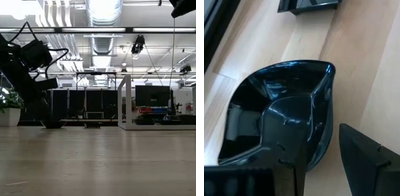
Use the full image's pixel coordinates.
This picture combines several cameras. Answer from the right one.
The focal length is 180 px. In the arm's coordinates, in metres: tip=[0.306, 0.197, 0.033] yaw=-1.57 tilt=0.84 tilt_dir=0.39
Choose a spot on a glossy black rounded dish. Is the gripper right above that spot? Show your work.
Glossy black rounded dish: at (279, 103)
Going straight down, the gripper lands at: (328, 133)
Offset right in the image ≈ -0.042 m
Offset up in the image ≈ 0.029 m
Image right, in the arm's axes = (cos(yaw), sin(yaw)) = (cos(-1.57), sin(-1.57)) = (0.001, -1.000)
Image up, in the arm's axes = (-sin(yaw), cos(yaw)) = (1.000, 0.001)
Move = offset right × image right + offset up × image up = -0.042 × (0.001, -1.000) + 0.029 × (1.000, 0.001) = (0.029, 0.042) m
Target = tip + move = (0.306, 0.197) + (0.029, 0.042) = (0.335, 0.239) m
Distance to move = √(0.029² + 0.042²) = 0.051 m
Lined up (within 0.02 m)? 0.051 ≥ 0.02, so no
